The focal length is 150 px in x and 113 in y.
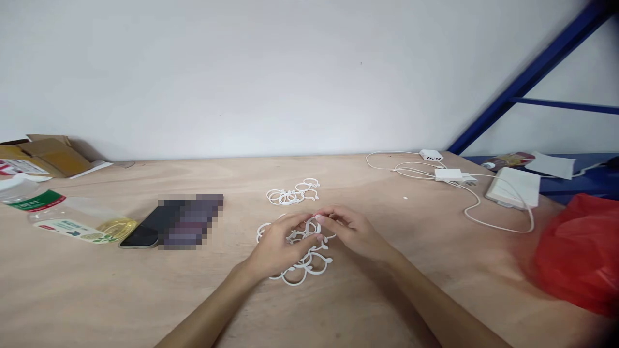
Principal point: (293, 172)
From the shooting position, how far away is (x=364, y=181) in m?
0.467

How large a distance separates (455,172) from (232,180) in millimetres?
681

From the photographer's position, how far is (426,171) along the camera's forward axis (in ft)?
1.678

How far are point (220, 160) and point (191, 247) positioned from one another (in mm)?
443

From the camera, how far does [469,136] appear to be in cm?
57.4

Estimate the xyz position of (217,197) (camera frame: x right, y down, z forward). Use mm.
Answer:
(-210, 93, 416)

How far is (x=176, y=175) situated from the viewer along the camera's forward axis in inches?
20.85

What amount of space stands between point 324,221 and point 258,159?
0.445 m

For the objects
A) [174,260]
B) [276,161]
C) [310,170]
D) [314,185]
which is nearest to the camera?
[174,260]

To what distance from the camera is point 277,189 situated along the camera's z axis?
44.0 centimetres

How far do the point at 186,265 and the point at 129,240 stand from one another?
6.48 inches

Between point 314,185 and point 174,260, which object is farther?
point 314,185

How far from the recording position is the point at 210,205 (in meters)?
0.391

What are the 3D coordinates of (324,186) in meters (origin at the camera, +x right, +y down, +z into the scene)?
(0.095, 0.056, 0.447)

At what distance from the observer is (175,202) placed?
37.6 cm

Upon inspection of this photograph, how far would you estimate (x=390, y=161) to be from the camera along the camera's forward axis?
0.565 m

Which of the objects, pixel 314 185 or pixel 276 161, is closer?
pixel 314 185

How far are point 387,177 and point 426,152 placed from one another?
0.274 metres

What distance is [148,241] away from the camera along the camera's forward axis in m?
0.314

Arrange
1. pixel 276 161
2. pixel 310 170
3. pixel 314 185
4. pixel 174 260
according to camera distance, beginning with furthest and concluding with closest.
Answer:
pixel 276 161 → pixel 310 170 → pixel 314 185 → pixel 174 260

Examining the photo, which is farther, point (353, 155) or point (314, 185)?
point (353, 155)

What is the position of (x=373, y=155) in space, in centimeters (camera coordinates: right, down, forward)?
(32.9, -9.0, 60.7)

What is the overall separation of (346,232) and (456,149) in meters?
0.769
